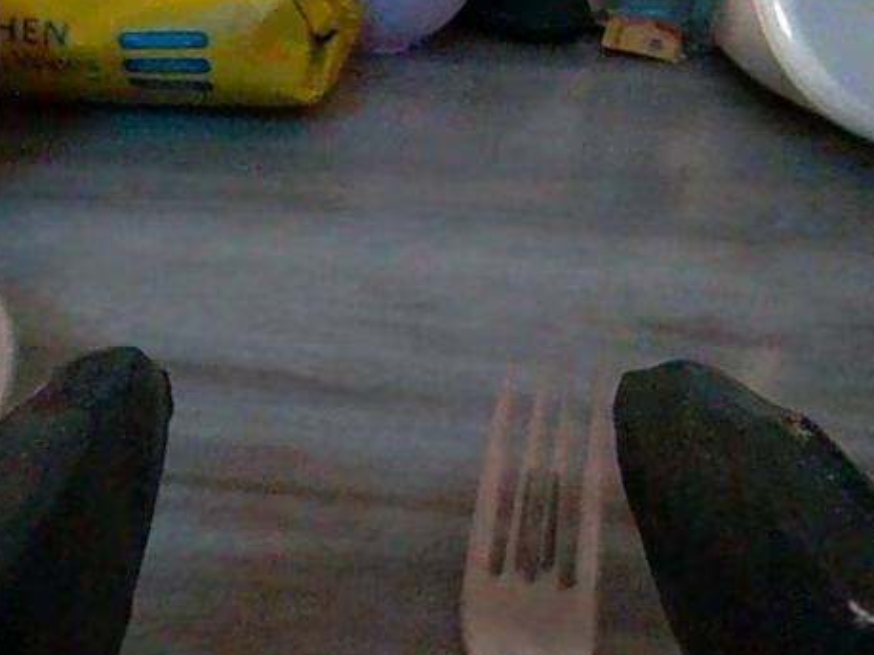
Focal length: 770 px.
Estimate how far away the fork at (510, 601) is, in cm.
12.9
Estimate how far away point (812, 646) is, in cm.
6.2
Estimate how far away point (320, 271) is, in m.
0.226
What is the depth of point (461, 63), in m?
0.418
